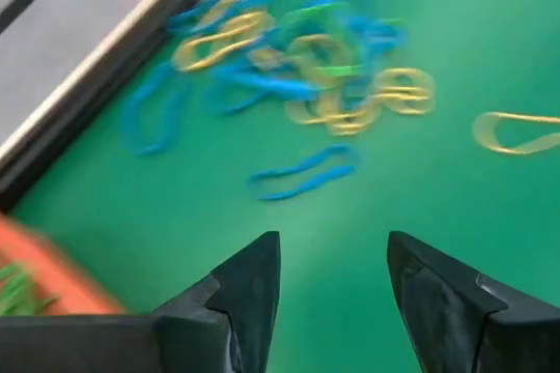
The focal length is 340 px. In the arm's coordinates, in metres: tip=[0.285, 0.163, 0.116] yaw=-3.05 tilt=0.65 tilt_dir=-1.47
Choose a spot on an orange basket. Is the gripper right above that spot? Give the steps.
Orange basket: pixel (3, 245)
Spot straight below the gripper: (321, 271)
Gap right in the image ≈ -0.180 m
Gap up in the image ≈ 0.012 m
Image right, in the arm's axes = (cos(yaw), sin(yaw)) = (cos(-3.05), sin(-3.05)) = (-0.996, -0.091)
Image up, in the arm's axes = (-sin(yaw), cos(yaw)) = (0.091, -0.996)
Move = gap right × image right + gap up × image up = -0.180 × (-0.996, -0.091) + 0.012 × (0.091, -0.996) = (0.180, 0.004) m
New position = tip + move = (0.285, 0.163) + (0.180, 0.004) = (0.465, 0.167) m
Length of the move = √(0.180² + 0.004²) = 0.180 m
Lined up (within 0.02 m)? 0.180 ≥ 0.02, so no
